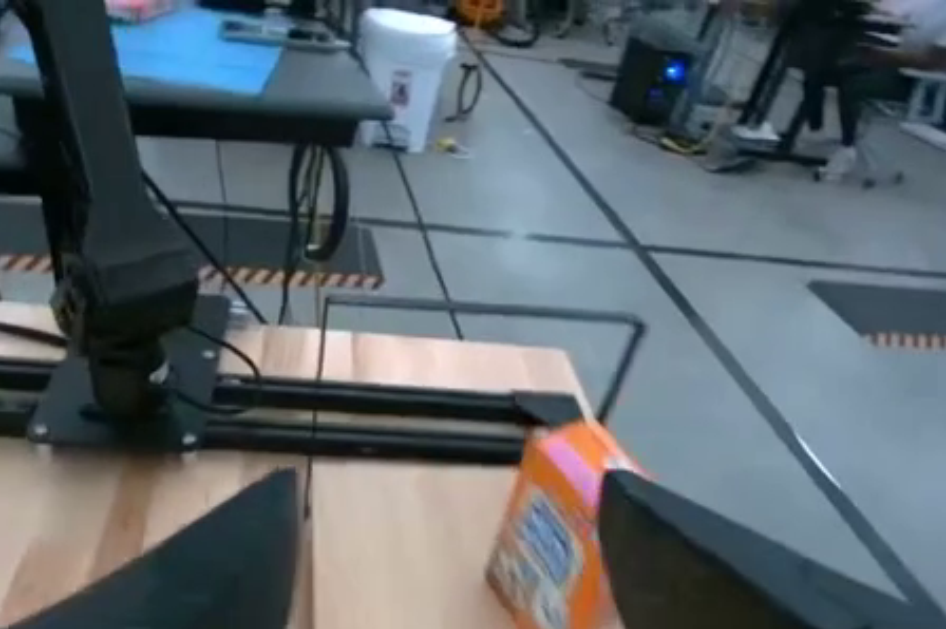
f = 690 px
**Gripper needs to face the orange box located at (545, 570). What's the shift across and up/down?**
0.073 meters right, 0.164 meters down

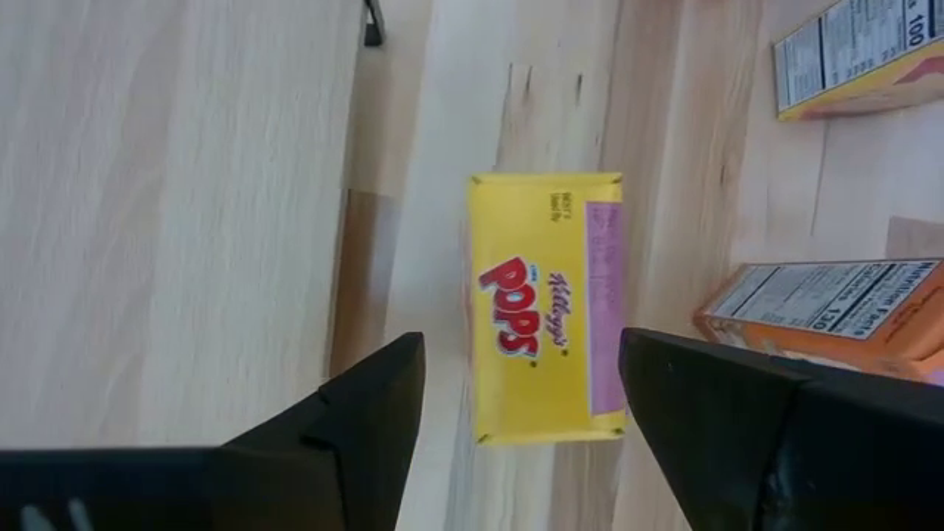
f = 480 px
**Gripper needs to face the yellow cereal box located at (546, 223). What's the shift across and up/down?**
0.008 meters right, 0.025 meters up

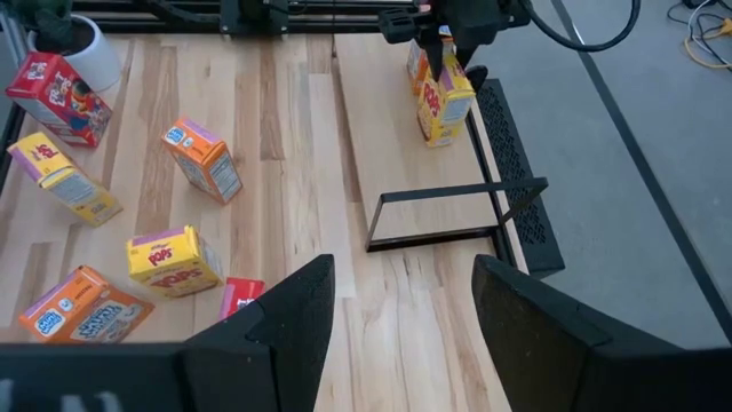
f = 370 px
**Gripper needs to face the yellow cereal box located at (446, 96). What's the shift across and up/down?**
0.092 meters right, 0.023 meters up

